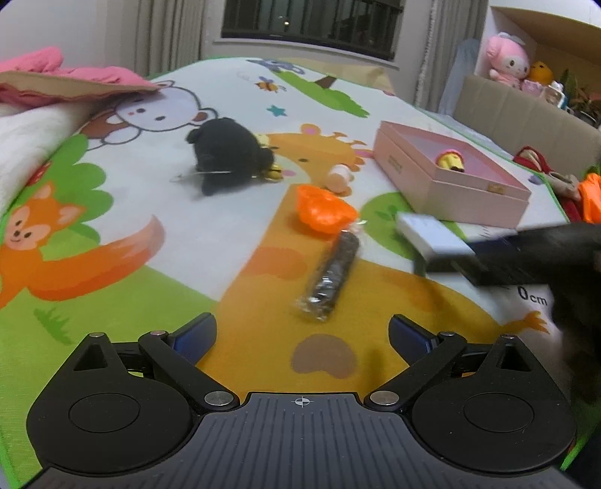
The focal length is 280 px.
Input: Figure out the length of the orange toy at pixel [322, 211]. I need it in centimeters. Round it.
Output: ~5 centimeters
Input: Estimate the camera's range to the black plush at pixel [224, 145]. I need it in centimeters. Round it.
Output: ~27 centimeters
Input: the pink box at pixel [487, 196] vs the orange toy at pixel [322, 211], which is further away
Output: The pink box
